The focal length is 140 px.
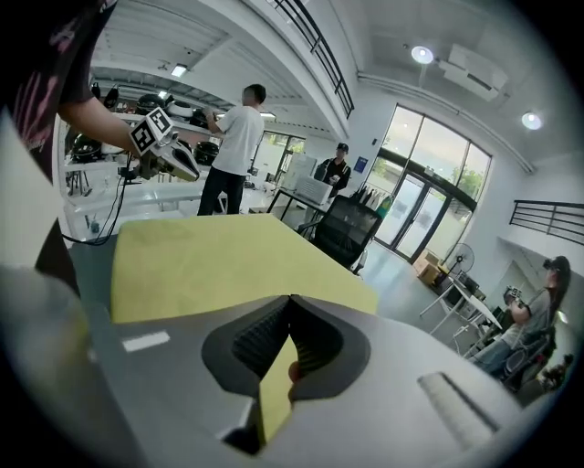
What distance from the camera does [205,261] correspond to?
0.34 meters

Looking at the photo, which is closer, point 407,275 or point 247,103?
point 247,103

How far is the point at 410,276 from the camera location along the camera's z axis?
2.64 m

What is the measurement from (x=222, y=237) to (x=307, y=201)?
4.267 ft

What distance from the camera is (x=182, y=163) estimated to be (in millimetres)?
270

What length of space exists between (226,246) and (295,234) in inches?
13.48

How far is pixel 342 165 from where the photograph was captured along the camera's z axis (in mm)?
2029

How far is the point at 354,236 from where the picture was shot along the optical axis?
1195 mm

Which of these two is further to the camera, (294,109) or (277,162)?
(277,162)

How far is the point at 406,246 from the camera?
137.04 inches

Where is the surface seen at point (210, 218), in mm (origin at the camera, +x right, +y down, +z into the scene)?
(-344, -43, 528)

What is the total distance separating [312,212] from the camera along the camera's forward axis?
2.46m

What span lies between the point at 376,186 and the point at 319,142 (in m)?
2.31

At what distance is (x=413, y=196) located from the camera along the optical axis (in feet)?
10.36

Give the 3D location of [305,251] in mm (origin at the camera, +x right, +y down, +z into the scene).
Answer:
(52, 98, 572)

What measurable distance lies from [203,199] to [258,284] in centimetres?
127.2

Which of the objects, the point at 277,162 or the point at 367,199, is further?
the point at 277,162

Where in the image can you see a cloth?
(274, 394)
